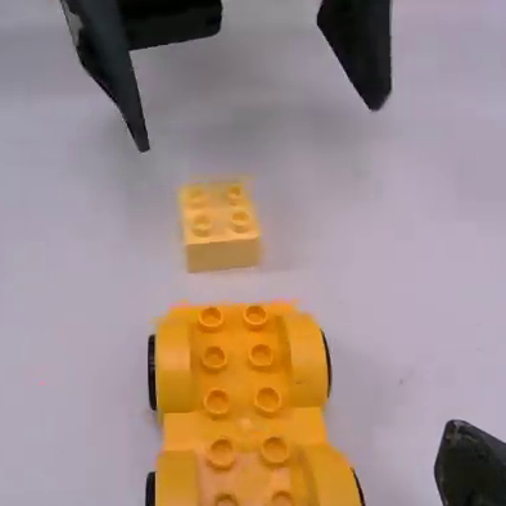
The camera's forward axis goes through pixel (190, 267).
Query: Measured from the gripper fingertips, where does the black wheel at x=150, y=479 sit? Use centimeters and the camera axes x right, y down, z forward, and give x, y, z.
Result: [-1.2, 2.6, 5.1]
